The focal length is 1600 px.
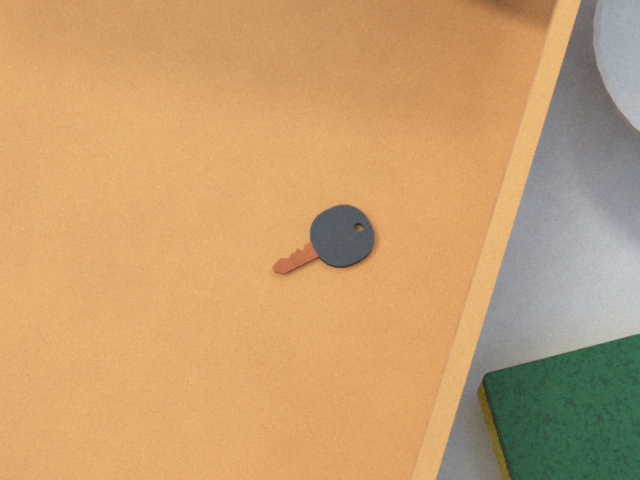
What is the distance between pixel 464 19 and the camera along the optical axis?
28.68 inches

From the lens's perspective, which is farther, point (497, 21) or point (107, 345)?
point (497, 21)

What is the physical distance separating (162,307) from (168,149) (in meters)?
0.073

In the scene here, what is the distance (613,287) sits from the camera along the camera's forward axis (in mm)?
693

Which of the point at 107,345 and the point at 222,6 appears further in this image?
the point at 222,6

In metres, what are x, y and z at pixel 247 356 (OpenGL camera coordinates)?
(-0.031, -0.050, -0.680)

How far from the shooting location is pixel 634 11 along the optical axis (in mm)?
715

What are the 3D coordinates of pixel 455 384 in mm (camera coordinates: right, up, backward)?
(43, -46, -506)

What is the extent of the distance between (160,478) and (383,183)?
0.161 m

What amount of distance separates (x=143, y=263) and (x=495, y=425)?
167 millimetres

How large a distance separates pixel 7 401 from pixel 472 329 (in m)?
0.246

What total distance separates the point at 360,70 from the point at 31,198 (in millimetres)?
157

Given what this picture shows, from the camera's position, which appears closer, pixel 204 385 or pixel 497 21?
pixel 204 385

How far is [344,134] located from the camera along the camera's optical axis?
2.333ft

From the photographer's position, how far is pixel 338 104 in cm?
71.5

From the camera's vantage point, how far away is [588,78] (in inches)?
28.46

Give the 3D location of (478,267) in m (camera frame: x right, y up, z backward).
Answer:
(0.051, -0.009, -0.518)

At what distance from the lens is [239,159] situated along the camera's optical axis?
707 mm

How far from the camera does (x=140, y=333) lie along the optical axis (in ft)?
2.240

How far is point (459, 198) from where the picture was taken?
702mm

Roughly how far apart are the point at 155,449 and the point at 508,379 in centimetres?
14.9
